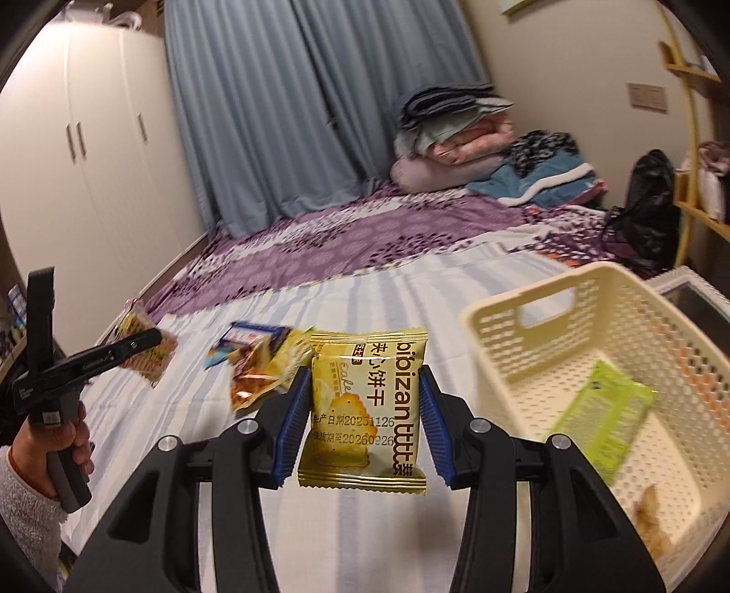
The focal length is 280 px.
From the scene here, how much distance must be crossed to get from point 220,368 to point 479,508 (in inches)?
18.49

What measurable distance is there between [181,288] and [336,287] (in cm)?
86.0

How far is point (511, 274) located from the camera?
17.56 inches

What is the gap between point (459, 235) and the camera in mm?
834

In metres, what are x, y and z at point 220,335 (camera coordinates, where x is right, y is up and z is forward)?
(-0.311, -0.075, 0.546)

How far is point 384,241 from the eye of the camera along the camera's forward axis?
92.6 cm

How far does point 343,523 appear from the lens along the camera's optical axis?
177 millimetres

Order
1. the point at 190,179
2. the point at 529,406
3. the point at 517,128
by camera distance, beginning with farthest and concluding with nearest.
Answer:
1. the point at 190,179
2. the point at 517,128
3. the point at 529,406

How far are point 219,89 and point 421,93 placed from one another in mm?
1105

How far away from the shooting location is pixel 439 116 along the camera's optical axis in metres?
1.023

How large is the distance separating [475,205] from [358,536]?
1.078m

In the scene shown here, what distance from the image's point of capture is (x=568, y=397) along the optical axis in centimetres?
21.1

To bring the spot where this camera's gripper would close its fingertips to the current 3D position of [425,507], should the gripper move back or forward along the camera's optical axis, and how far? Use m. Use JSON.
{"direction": "forward", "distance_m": 0.047}

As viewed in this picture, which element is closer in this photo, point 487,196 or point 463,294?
point 463,294

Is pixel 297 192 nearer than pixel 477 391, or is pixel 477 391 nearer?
pixel 477 391

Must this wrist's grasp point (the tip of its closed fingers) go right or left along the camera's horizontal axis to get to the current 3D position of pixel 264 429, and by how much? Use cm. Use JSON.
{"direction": "left", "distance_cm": 3.1}

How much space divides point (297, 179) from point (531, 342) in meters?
1.524

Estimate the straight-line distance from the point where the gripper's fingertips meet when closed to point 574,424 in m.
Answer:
0.172

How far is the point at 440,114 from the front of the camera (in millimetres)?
1010

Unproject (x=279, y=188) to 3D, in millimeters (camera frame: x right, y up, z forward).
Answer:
(-482, 642, 1461)

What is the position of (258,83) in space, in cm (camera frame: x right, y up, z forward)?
(-58.2, 119.5, 111.4)

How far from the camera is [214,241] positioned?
147.9 centimetres

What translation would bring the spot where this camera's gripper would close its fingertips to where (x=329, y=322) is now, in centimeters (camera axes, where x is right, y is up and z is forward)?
(-5.9, 0.0, 33.5)

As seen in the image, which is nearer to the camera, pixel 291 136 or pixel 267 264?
pixel 267 264

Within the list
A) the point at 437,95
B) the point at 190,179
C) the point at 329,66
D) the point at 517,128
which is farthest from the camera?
the point at 190,179

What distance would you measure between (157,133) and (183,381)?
1.435 m

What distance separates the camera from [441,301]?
16.77 inches
